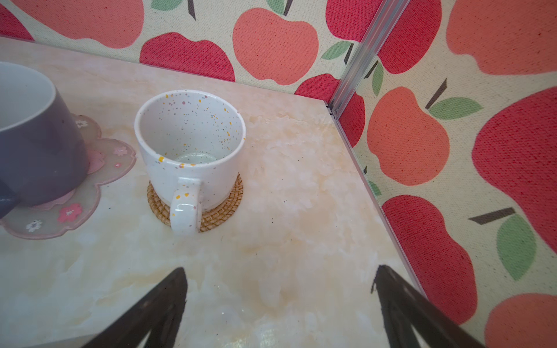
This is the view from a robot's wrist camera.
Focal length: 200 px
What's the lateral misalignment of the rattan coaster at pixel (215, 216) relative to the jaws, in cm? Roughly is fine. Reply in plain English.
In the left-right direction, the rattan coaster at pixel (215, 216) is displaced from the claw by 8 centimetres to the left.
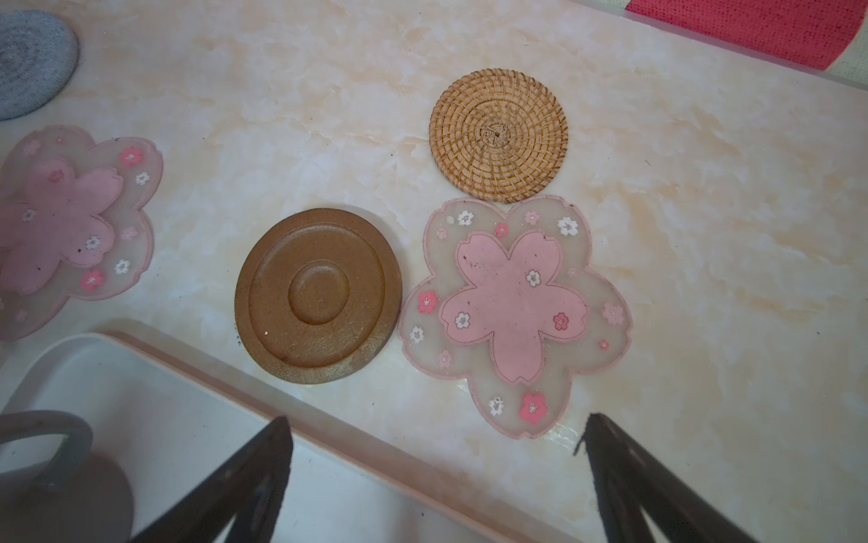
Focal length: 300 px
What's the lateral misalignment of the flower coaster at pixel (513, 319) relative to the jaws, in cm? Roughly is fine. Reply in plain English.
In the left-right direction, the flower coaster at pixel (513, 319) is displaced from the claw by 5 centimetres to the right.
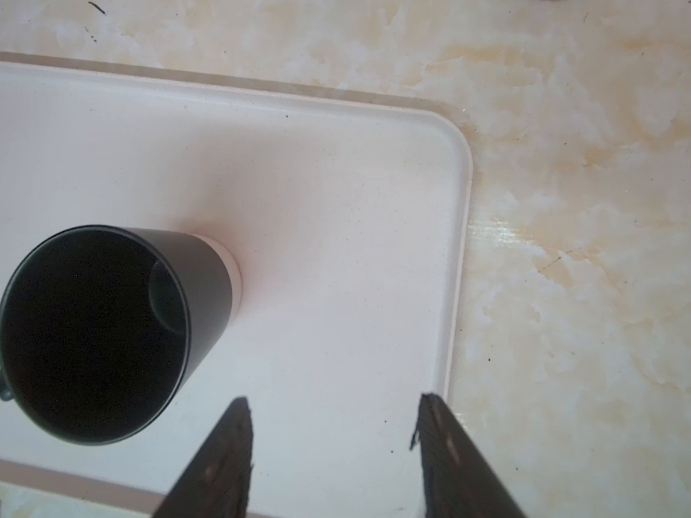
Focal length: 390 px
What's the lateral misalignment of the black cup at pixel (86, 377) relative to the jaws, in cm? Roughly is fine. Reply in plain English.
In the left-right direction, the black cup at pixel (86, 377) is displaced from the claw by 12 centimetres to the left.
